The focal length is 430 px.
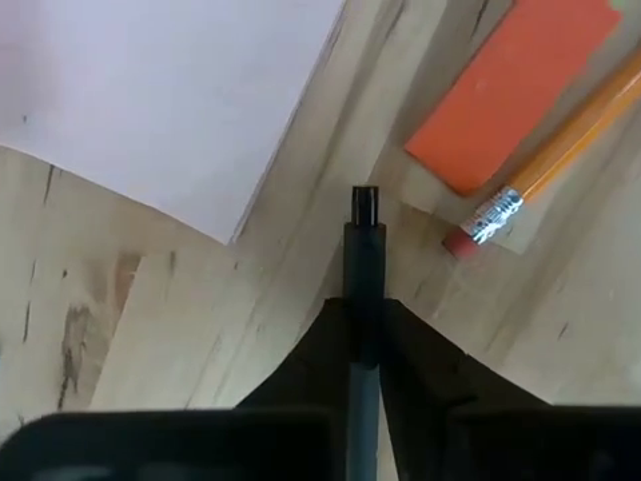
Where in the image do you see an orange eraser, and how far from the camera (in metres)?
(513,86), 0.097 metres

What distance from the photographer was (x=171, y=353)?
0.376 ft

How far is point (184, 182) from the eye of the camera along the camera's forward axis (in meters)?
0.102

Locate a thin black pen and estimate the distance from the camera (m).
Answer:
[362, 233], 0.102 m

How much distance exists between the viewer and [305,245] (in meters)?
0.108

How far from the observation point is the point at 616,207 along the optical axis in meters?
0.105

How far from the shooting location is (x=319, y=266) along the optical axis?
109 mm

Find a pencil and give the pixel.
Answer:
(604, 110)

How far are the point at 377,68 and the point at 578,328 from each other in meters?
0.084

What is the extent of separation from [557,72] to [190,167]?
8.6 cm

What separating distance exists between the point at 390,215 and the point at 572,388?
0.070m

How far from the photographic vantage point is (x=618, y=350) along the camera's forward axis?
114 mm

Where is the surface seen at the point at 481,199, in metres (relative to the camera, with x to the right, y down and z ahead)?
(0.039, -0.010, 0.105)

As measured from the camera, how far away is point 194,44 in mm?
95

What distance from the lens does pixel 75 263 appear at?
0.359 feet

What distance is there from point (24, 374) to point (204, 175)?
75 millimetres

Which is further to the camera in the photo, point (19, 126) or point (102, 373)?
point (102, 373)

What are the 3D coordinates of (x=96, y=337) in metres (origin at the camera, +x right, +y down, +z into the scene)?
(-0.059, 0.025, 0.114)
